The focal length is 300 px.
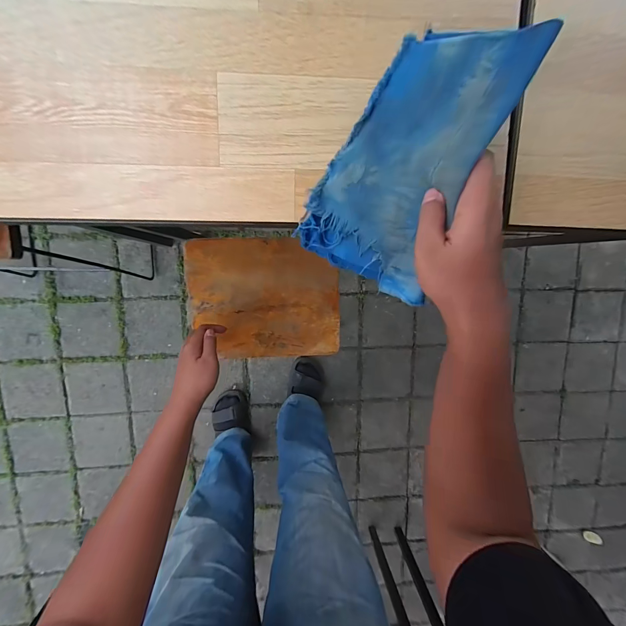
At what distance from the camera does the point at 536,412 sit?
1245 mm

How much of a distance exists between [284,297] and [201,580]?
540 mm

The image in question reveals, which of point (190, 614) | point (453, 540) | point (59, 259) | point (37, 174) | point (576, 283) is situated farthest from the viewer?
point (576, 283)

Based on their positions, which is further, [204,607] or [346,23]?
[204,607]

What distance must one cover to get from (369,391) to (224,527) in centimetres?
67.0

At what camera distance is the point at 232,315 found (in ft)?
1.999

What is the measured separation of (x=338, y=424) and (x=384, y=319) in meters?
0.454

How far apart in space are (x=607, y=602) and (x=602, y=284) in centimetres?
153.8

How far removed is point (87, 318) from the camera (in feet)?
3.517

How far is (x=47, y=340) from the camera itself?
1.057 metres

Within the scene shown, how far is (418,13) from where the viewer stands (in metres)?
0.309

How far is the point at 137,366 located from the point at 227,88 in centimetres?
106.9

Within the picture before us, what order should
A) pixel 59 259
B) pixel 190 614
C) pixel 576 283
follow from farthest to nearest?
1. pixel 576 283
2. pixel 59 259
3. pixel 190 614

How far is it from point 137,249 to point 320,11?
37.81 inches

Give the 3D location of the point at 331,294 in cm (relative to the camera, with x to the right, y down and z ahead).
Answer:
(3.7, -3.8, 61.0)

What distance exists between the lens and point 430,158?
269mm

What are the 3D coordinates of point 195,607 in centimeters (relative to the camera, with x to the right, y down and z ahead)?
(-19.7, 49.4, 50.4)

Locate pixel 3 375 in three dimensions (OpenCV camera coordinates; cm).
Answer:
(-109.1, 22.0, 105.7)

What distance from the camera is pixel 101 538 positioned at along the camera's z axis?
0.334 meters

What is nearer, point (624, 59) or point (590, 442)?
point (624, 59)

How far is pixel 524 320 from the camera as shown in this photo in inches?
47.54

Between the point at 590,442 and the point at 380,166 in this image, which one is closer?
the point at 380,166

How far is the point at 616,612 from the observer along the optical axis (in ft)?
4.814
